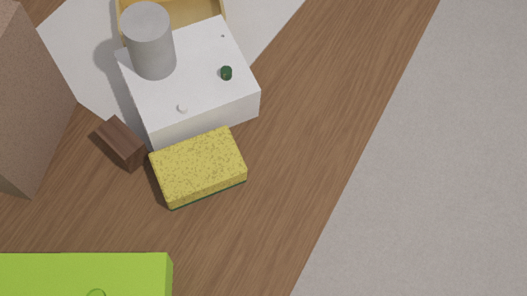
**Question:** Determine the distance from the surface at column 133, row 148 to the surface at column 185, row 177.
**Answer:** Approximately 6 cm.

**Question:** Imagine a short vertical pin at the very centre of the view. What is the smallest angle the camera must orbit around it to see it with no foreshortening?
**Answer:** Approximately 67°.

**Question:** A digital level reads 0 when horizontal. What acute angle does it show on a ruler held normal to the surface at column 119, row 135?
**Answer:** Approximately 90°.

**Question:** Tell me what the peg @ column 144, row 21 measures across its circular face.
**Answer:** Approximately 4 cm.

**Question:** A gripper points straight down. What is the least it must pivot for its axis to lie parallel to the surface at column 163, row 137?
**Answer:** Approximately 0°.

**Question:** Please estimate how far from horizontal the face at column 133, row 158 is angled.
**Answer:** Approximately 89°.

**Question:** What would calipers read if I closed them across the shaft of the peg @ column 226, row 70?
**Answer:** Approximately 1 cm.

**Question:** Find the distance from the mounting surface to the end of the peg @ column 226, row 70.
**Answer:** Approximately 1 cm.

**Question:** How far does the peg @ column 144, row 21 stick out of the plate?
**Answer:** Approximately 7 cm.

